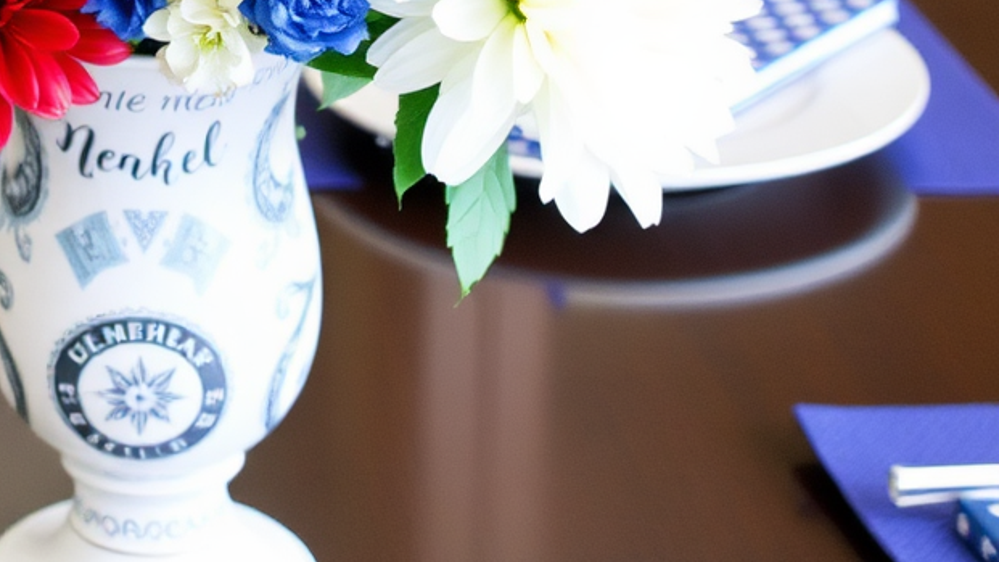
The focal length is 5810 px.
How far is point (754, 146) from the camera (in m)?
2.336
